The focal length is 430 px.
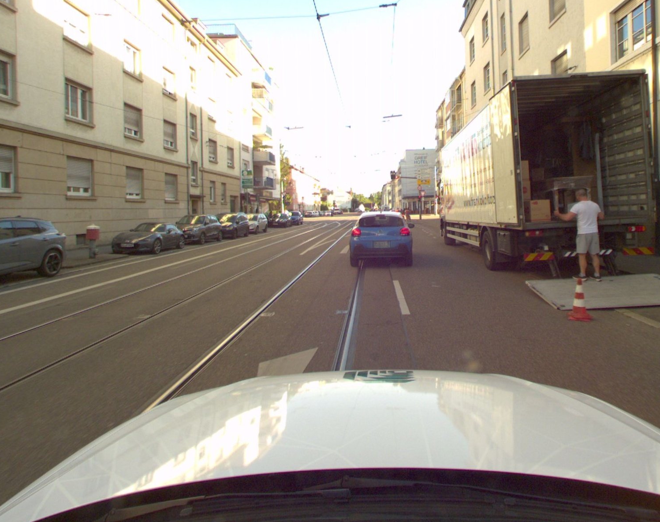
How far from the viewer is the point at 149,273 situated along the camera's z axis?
12.2 m

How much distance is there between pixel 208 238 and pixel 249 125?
2367 centimetres

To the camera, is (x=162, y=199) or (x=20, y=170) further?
(x=162, y=199)

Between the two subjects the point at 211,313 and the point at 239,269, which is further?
the point at 239,269

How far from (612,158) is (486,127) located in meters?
2.83

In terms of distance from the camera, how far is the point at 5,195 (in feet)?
51.2

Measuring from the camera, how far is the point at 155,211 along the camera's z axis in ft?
84.3

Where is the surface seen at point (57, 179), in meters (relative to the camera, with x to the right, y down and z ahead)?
(-10.77, -3.30, 18.08)

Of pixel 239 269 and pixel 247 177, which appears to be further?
pixel 247 177

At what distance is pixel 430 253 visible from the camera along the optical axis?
14.5 m

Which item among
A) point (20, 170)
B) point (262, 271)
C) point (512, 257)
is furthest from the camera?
point (20, 170)

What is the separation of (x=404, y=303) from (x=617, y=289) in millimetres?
3716

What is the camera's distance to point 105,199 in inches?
829

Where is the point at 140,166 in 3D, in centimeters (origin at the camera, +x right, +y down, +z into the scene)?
(-1013, -518, 2393)

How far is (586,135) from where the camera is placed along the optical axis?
8.86 m

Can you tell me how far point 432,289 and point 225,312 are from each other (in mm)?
3841

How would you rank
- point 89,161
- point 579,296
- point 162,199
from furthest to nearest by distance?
point 162,199, point 89,161, point 579,296

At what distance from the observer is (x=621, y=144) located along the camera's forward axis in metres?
8.26

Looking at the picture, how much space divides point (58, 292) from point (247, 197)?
28.4 metres

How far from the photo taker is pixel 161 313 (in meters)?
7.31

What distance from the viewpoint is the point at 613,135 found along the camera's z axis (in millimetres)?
8444

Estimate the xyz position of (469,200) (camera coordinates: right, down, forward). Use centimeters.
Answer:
(412, -176, 1206)

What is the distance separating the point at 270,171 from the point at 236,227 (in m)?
26.8
